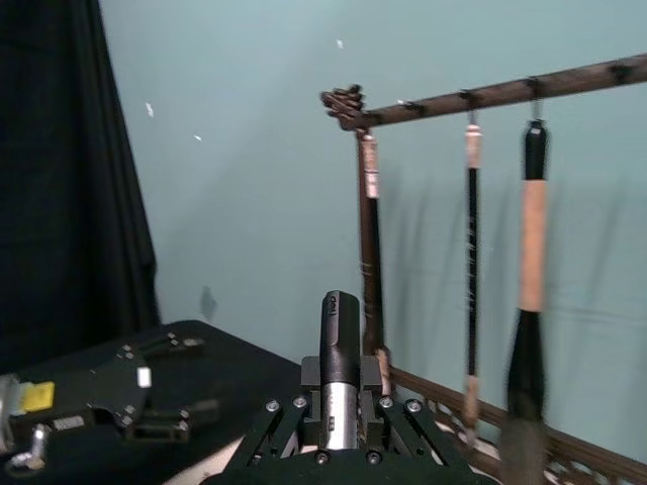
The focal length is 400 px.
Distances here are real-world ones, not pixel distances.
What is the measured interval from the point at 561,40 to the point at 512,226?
0.161 meters

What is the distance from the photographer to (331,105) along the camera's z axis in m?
0.378

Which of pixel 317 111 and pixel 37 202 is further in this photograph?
pixel 37 202

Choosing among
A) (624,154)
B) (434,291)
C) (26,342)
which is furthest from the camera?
(26,342)

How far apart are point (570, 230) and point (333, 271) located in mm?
300

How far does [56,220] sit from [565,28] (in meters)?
0.949

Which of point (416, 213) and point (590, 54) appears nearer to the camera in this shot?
point (590, 54)

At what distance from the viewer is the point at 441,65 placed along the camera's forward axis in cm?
39.7

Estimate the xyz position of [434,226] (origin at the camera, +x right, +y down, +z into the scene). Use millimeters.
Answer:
(124, -17, 435)

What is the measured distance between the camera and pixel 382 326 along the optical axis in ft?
1.175

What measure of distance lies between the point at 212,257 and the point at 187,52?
0.381 metres

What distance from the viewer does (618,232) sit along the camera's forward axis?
0.319 metres

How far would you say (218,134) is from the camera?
0.693 meters

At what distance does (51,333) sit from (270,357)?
0.539 m

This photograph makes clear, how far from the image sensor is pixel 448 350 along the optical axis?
0.447 metres

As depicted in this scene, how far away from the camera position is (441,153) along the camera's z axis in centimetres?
41.4

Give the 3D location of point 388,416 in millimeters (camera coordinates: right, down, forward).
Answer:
(24, 61, 138)

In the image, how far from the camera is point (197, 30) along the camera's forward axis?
67.6cm

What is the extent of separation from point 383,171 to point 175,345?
299mm

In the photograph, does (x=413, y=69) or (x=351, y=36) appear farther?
(x=351, y=36)

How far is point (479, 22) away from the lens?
36.5 cm

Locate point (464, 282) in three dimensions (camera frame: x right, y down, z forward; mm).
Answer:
(152, 42, 420)

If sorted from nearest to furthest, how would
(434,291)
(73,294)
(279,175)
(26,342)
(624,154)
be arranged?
(624,154)
(434,291)
(279,175)
(26,342)
(73,294)
